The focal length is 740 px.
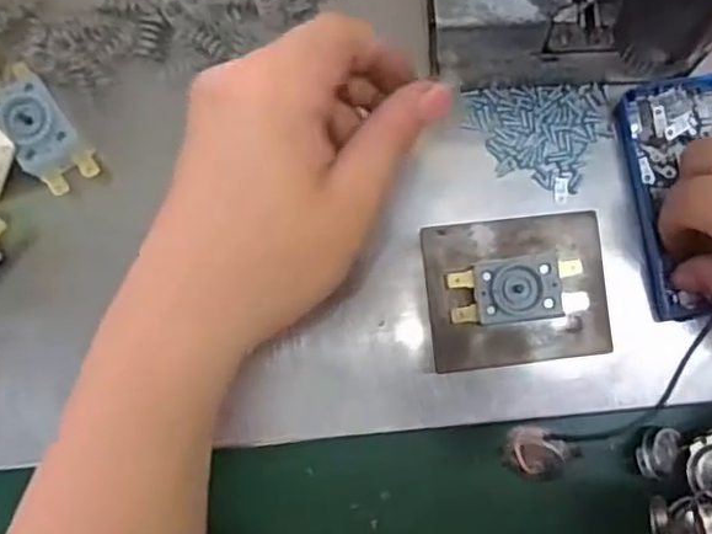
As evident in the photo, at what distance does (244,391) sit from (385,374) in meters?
0.062

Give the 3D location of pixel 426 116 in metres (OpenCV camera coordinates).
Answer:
(0.028, -0.057, 0.283)

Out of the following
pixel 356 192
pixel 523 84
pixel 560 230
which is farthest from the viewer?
pixel 523 84

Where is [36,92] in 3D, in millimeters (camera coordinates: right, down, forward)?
(-133, -75, 364)

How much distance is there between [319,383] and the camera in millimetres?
350

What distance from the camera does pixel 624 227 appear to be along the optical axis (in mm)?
346

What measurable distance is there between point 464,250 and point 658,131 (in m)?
0.113

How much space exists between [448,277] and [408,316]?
0.123ft

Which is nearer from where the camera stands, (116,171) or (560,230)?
(560,230)

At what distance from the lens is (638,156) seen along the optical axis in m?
0.338

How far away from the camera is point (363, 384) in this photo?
351 mm

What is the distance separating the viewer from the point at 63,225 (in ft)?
1.243

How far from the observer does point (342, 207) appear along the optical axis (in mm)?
273

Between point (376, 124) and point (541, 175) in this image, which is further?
point (541, 175)

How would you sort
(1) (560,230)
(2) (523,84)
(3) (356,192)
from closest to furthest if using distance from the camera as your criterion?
(3) (356,192), (1) (560,230), (2) (523,84)

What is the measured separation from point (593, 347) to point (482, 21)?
0.144m

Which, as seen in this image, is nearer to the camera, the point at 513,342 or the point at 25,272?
the point at 513,342

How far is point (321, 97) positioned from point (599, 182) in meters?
0.151

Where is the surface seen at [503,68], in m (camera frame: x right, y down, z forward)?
(0.066, -0.087, 0.321)

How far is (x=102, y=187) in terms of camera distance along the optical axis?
0.381m

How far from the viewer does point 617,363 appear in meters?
0.353

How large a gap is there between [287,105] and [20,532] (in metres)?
0.176

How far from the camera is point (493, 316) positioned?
311mm
